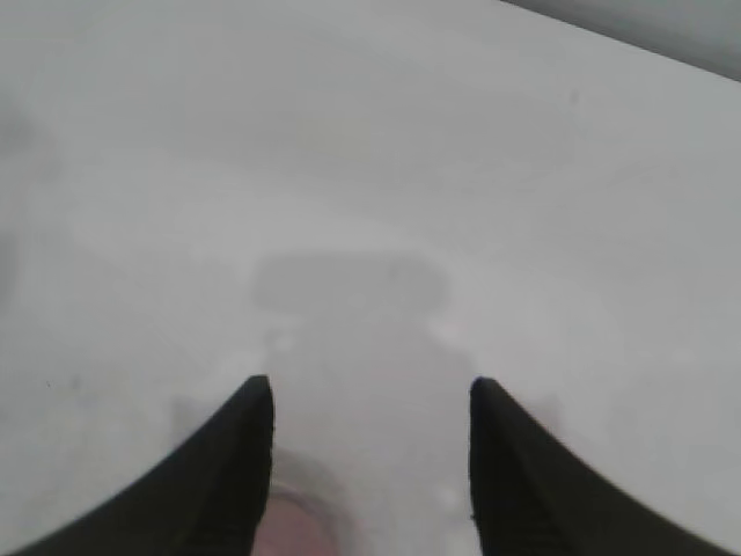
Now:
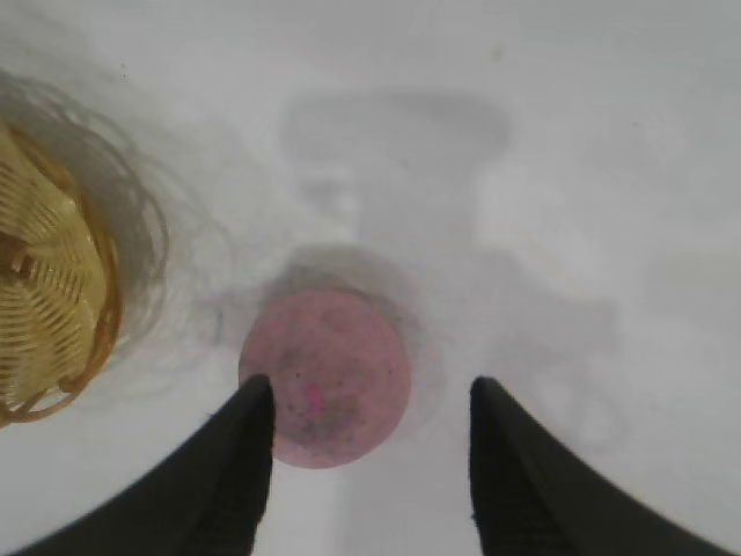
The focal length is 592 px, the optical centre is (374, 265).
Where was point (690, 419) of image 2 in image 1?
out of view
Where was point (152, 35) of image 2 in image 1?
[84, 269]
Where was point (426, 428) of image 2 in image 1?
out of view
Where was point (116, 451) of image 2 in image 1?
out of view
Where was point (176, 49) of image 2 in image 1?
[106, 279]
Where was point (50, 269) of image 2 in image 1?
out of view
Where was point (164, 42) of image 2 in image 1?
[95, 274]
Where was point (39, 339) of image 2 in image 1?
out of view
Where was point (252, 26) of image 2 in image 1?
[175, 254]
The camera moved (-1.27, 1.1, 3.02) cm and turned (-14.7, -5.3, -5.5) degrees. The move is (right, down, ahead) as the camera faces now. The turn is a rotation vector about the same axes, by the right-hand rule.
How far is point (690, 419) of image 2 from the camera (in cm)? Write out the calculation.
Same point in image 1: out of view, so can't triangulate
Depth by eye ≈ 21.8 cm
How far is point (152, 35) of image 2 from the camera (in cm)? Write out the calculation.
Same point in image 1: (84, 269)
Lens distortion: small
Without the rotation = (84, 269) rotated by (14.7, 5.3, 5.5) degrees = (148, 91)
Disparity in y = 91 - 35 = 56 px
Pixels from centre = 91 - 265 = -174 px
Depth = (focal length * move down - pixels from centre * move ahead) / disparity = (592 * 1.1 - (-174) * 3.02) / 56 = (651.2 - (-525.48)) / 56 = 1176.68 / 56 = 21.0 cm
